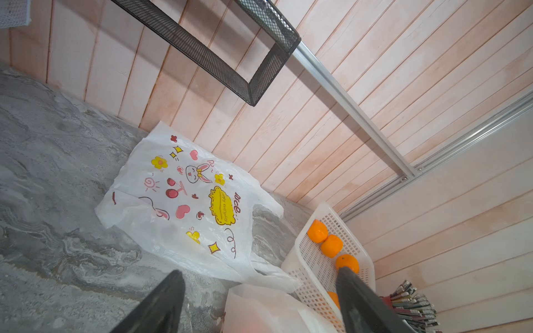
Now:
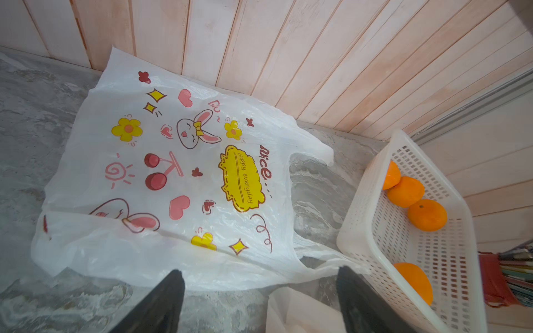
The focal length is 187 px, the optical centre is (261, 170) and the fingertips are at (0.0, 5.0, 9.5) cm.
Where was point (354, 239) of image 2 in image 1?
[292, 260]
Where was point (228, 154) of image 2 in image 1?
[215, 190]
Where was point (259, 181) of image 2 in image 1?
[232, 211]
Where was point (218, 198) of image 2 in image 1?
[206, 212]
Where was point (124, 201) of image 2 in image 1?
[150, 200]
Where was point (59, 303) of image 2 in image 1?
[98, 249]
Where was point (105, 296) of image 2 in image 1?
[125, 254]
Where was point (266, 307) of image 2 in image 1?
[226, 297]
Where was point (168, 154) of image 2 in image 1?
[179, 181]
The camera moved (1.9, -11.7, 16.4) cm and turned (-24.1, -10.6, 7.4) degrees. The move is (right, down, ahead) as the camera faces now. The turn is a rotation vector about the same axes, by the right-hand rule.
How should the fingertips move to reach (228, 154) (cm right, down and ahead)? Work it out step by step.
Same point in image 1: (215, 190)
Lens distortion: small, but non-square pixels can throw off triangulation
Estimated depth ≈ 30.3 cm
Right of the camera ≈ -5.3 cm
Down from the camera ≈ -2.4 cm
Offset = (right, down, depth) - fingertips = (-5.3, -2.4, 30.3) - (0.0, 5.0, 9.5) = (-5.3, -7.4, 20.8) cm
Would closing now pinch that exact spot? no
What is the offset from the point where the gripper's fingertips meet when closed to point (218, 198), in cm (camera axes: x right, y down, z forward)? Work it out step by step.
Same point in image 1: (206, 212)
Lens distortion: small
With the camera's turn undone = (206, 212) rotated by (24.1, 10.6, -7.4) degrees = (243, 136)
Shift in y = 136 - 198 = -62 px
Pixels from centre = 136 - 170 = -34 px
Depth = (focal length * move down - pixels from centre * move ahead) / shift = (187 * (-11.7) - (-34) * 16.4) / (-62) = (-2187.9 - (-557.6)) / (-62) = -1630.3 / (-62) = 26.3 cm
Right of the camera ≈ -6.1 cm
Down from the camera ≈ 3.7 cm
Offset = (right, down, depth) - fingertips = (-6.1, 3.7, 26.3) - (0.0, 5.0, 9.5) = (-6.1, -1.3, 16.8) cm
Would closing now pinch that exact spot? no
